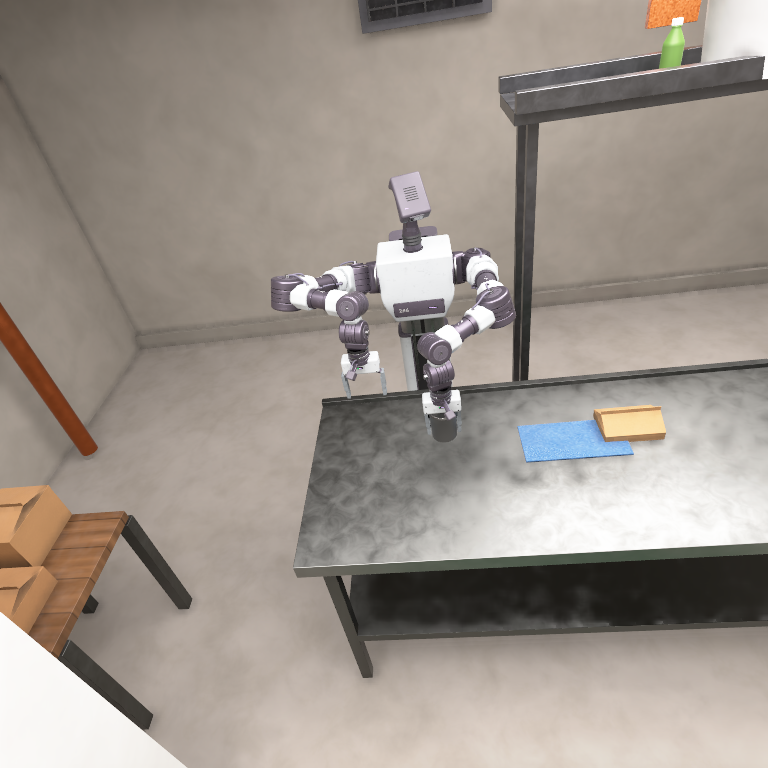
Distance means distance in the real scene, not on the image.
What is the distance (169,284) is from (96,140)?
102.3 centimetres

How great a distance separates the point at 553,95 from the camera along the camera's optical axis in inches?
59.33

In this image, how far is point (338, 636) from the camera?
2.114 m

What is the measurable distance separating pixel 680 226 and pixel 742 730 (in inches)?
116.22

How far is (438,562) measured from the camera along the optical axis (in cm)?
137.8

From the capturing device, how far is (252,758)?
181.8cm

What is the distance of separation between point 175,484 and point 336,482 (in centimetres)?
167.5

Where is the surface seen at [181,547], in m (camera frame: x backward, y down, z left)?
(-2.578, 0.821, 1.016)

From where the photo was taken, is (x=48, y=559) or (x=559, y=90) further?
(x=48, y=559)

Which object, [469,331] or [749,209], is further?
[749,209]

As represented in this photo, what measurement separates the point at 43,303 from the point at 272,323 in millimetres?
1483

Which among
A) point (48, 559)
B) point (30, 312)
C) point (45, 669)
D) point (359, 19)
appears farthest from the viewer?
point (30, 312)

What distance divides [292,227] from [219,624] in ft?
8.224

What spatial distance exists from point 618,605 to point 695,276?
2.825 m

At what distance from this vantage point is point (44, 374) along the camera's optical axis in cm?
282.3

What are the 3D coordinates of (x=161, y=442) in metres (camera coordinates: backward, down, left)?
(-3.234, 0.368, 1.401)

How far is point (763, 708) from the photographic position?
1721 mm

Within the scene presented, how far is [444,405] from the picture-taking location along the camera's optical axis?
1.485m

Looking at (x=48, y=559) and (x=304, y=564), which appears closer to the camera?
(x=304, y=564)

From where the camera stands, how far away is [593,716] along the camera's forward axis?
177.2 cm

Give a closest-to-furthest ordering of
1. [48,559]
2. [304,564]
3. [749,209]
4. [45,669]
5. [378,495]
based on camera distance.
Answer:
[45,669] < [304,564] < [378,495] < [48,559] < [749,209]

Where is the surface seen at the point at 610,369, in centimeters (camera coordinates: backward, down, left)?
(-317.1, -9.0, -139.9)

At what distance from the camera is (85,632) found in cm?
228.9
